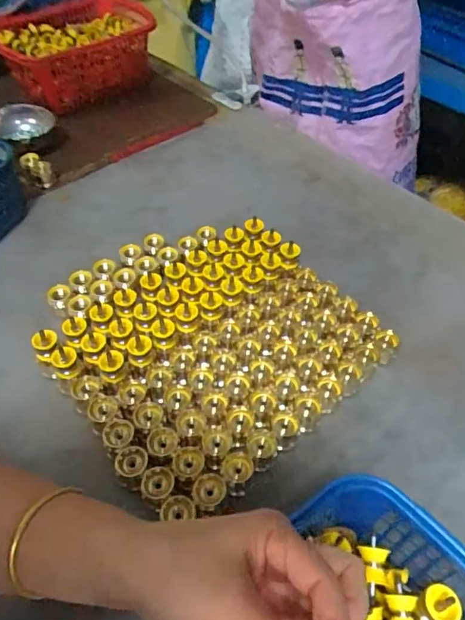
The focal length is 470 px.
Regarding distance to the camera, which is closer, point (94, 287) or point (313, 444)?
point (313, 444)

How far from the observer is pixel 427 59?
3.709ft

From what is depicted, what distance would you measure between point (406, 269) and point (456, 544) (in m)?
0.40

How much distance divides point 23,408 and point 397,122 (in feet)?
2.35

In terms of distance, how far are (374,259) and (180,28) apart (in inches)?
30.12

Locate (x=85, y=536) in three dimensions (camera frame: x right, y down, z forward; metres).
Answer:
(-0.081, 0.124, 0.260)

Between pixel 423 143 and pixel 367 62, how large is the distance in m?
0.69

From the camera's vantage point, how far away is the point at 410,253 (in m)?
0.66

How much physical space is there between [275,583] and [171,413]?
9.46 inches

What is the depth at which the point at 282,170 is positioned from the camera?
2.544 ft

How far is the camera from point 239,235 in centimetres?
58.9

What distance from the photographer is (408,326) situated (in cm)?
58.2

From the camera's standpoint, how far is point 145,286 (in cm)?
54.3

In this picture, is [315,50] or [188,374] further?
[315,50]

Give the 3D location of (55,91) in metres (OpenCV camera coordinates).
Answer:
(-0.308, -0.382, 0.827)

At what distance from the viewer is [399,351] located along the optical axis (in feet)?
1.80

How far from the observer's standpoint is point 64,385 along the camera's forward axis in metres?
0.49

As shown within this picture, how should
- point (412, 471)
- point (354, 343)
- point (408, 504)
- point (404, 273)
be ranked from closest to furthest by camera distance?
point (408, 504)
point (412, 471)
point (354, 343)
point (404, 273)

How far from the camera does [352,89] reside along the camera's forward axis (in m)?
0.77

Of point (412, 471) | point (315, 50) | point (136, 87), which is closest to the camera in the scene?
point (412, 471)

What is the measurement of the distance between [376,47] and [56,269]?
0.57 m

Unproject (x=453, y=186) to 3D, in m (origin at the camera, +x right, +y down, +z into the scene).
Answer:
(0.691, -0.387, 1.443)

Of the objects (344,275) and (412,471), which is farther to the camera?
(344,275)
